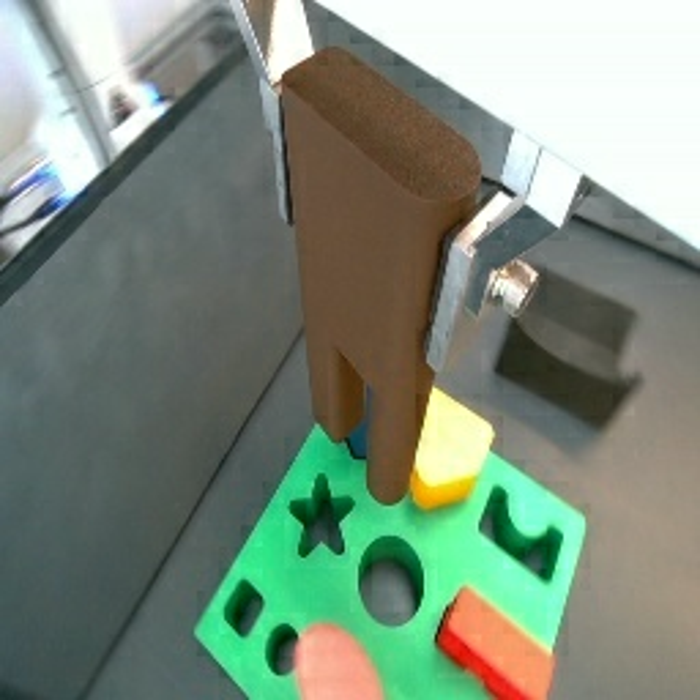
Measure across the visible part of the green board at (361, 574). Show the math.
True size ≈ 25.6 cm
Opposite edges: (239, 556), (563, 606)
Size in the image = √((563 − 239)² + (606 − 556)²) = 328 px
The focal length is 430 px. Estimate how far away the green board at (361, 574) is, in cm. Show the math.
Depth = focal length × true size / size in the image = 430 × 25.6 / 328 = 33.6 cm
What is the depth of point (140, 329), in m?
0.394
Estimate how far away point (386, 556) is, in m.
0.381
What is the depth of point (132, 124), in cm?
53.9
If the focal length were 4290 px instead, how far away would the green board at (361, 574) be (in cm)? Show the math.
Depth = focal length × true size / size in the image = 4290 × 25.6 / 328 = 334.8 cm
